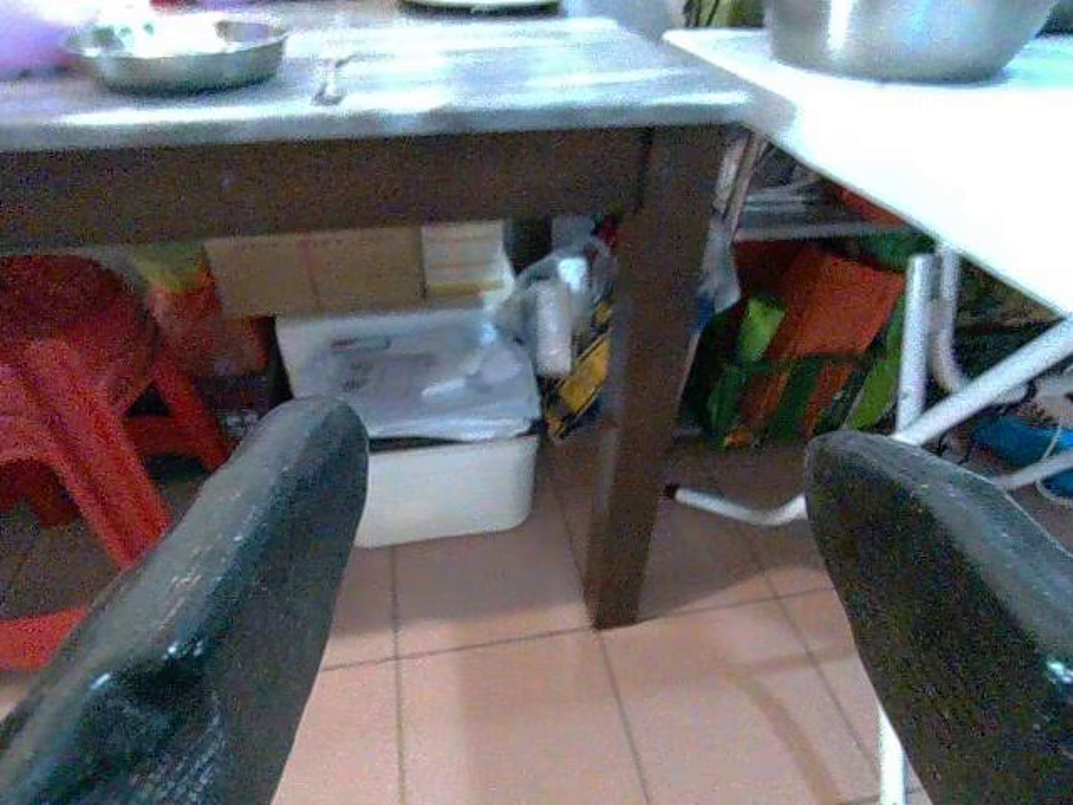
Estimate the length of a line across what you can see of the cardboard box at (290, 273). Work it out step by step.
Actual size ≈ 30.5 cm
Endpoints: (215, 277), (421, 267)
Size in the image = √((421 - 215)² + (277 - 267)²) = 206 px
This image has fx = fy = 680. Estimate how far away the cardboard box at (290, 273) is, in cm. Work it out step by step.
Distance from the camera = focal length · actual size / size in the image = 680 · 30.5 / 206 = 100.7 cm
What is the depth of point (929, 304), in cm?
73.6
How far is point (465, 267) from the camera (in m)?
1.118
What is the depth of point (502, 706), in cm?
88.6
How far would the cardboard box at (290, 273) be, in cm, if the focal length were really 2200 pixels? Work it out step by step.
Distance from the camera = focal length · actual size / size in the image = 2200 · 30.5 / 206 = 325.7 cm
